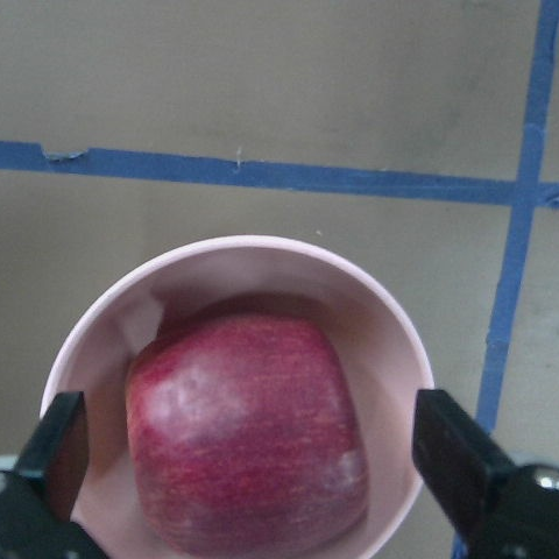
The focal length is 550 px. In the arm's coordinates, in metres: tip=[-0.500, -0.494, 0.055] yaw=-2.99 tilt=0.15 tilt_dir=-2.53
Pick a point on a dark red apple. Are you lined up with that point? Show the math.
Dark red apple: pixel (246, 431)
Spot straight below the gripper: (247, 409)
Offset right in the image ≈ -0.001 m
Offset up in the image ≈ -0.003 m
Image right, in the arm's axes = (cos(yaw), sin(yaw)) = (cos(-2.99), sin(-2.99)) = (-0.989, -0.151)
Image up, in the arm's axes = (-sin(yaw), cos(yaw)) = (0.151, -0.989)
Move = offset right · image right + offset up · image up = -0.001 · (-0.989, -0.151) + (-0.003) · (0.151, -0.989) = (0.001, 0.003) m
New position = tip + move = (-0.500, -0.494) + (0.001, 0.003) = (-0.499, -0.491) m
Distance to move = √(0.001² + 0.003²) = 0.003 m
Lined up (within 0.02 m)? 0.003 < 0.02, so yes
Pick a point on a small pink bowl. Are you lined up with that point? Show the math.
Small pink bowl: pixel (107, 313)
Spot straight below the gripper: (247, 409)
Offset right in the image ≈ -0.041 m
Offset up in the image ≈ 0.025 m
Image right, in the arm's axes = (cos(yaw), sin(yaw)) = (cos(-2.99), sin(-2.99)) = (-0.989, -0.151)
Image up, in the arm's axes = (-sin(yaw), cos(yaw)) = (0.151, -0.989)
Move = offset right · image right + offset up · image up = -0.041 · (-0.989, -0.151) + 0.025 · (0.151, -0.989) = (0.044, -0.019) m
New position = tip + move = (-0.500, -0.494) + (0.044, -0.019) = (-0.456, -0.513) m
Distance to move = √(0.044² + (-0.019)²) = 0.048 m
Lined up (within 0.02 m)? 0.048 ≥ 0.02, so no
